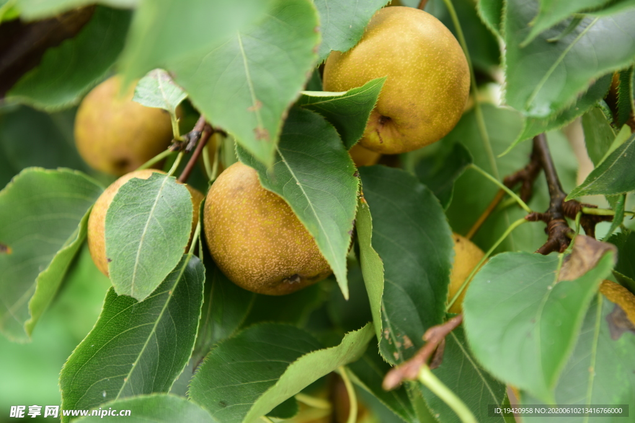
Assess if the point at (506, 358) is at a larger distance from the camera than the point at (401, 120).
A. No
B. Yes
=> A
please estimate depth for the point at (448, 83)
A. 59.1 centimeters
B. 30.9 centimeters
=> B
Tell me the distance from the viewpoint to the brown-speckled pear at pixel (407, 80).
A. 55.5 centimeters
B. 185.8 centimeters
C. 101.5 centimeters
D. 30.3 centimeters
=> D
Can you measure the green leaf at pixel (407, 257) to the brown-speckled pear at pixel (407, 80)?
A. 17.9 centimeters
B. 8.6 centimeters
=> B
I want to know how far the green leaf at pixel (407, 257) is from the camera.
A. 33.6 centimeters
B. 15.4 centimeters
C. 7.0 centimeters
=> A
